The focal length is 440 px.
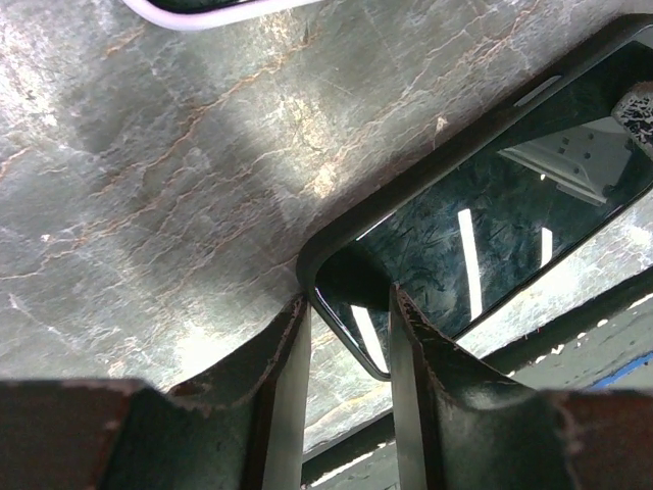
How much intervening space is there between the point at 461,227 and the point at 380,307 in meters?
0.040

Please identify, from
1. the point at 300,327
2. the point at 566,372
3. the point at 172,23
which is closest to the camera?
the point at 172,23

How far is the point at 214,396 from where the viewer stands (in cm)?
6.7

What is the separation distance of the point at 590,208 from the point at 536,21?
81mm

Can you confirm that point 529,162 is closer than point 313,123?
No

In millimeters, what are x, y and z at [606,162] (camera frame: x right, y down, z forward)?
(110, -32, 164)

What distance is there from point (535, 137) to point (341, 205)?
7.1cm

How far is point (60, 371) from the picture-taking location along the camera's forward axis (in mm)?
132

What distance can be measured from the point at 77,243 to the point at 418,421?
0.096 metres

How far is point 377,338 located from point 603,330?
0.160m

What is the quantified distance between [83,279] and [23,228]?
0.019 m

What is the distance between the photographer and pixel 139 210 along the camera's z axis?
11.8 cm

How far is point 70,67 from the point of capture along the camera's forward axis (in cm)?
9.8

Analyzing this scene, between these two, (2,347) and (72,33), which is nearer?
(72,33)

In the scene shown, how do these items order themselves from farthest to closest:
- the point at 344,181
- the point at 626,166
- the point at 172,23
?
the point at 626,166, the point at 344,181, the point at 172,23

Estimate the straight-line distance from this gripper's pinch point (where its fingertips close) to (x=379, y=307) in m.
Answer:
0.011

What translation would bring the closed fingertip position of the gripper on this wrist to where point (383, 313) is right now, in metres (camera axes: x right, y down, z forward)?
(0.012, 0.005, 0.006)

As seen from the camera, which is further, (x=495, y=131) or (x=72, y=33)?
(x=495, y=131)

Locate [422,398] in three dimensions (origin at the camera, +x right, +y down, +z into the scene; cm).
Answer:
(1.5, 2.4, 6.9)

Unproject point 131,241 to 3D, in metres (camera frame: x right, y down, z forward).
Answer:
(-0.052, -0.001, 0.121)

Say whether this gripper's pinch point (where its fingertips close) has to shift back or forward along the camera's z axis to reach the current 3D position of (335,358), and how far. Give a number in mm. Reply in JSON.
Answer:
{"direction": "forward", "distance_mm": 23}

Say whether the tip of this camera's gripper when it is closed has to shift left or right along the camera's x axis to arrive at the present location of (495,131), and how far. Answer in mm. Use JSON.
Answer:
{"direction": "right", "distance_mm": 46}

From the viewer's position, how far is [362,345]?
158mm

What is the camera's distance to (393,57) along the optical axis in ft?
0.399

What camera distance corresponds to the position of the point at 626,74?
14.5cm

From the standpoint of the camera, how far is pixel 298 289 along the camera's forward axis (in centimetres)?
14.9

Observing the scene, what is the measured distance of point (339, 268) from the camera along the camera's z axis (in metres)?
0.140
